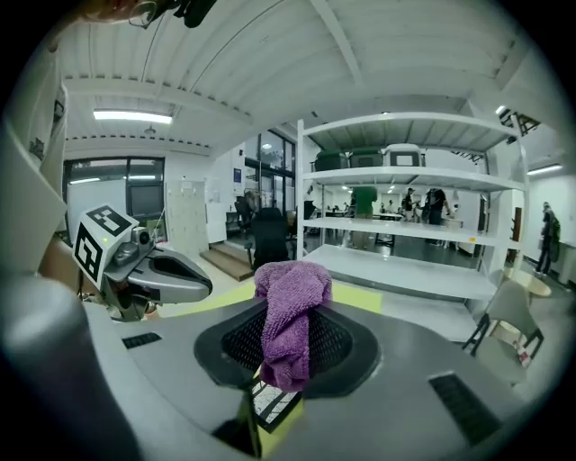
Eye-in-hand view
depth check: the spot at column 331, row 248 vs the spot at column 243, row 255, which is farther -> the spot at column 243, row 255
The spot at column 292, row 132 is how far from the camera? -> roughly 5.95 m
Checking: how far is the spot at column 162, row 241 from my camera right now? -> roughly 2.75 m
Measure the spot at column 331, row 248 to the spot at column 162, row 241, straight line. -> roughly 3.90 m
